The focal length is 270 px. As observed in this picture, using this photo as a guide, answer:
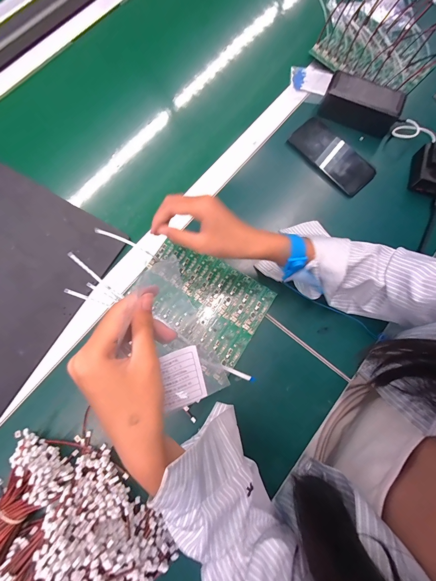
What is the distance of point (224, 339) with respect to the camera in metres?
0.405

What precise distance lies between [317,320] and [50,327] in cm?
40.5

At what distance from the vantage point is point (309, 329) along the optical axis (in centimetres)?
41.6

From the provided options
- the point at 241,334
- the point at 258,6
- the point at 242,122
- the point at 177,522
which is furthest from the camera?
the point at 258,6

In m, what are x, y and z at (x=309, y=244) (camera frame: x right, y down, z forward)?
(0.117, -0.059, 0.346)

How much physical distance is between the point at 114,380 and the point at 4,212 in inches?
16.88

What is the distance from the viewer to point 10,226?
0.441 meters

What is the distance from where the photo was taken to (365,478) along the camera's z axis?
271 mm

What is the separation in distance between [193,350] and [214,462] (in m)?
0.118

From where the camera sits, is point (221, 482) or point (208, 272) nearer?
point (221, 482)

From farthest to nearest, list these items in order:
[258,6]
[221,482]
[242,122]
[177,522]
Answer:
[258,6] > [242,122] > [221,482] > [177,522]

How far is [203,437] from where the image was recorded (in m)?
0.271

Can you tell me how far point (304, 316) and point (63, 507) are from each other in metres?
0.390

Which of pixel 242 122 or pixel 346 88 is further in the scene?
pixel 242 122

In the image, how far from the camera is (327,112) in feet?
1.584

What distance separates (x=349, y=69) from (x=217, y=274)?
0.469 m

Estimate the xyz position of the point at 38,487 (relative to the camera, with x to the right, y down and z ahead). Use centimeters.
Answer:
(-21.0, 23.0, 31.5)

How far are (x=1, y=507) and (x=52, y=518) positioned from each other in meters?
0.077

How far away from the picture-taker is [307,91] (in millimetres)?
503

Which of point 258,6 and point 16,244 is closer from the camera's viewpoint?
point 16,244

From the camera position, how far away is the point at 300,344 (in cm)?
41.1

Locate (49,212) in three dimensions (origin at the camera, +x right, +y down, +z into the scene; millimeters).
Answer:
(-281, -130, 451)

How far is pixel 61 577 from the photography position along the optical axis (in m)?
0.257
